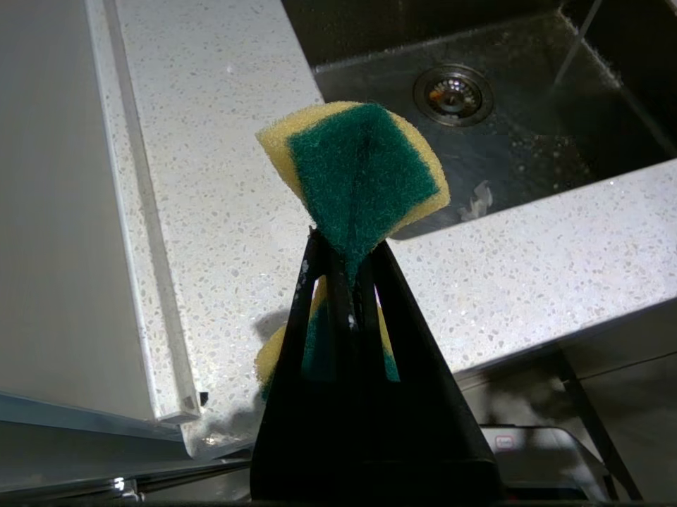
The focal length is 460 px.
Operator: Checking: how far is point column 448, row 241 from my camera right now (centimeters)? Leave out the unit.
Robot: 31
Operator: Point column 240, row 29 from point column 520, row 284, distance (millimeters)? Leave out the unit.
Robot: 305
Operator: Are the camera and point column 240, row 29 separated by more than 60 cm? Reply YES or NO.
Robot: NO
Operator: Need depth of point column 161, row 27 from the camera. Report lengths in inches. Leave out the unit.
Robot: 15
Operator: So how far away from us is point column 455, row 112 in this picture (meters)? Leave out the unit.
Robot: 0.66
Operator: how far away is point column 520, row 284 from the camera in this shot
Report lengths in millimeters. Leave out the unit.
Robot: 295
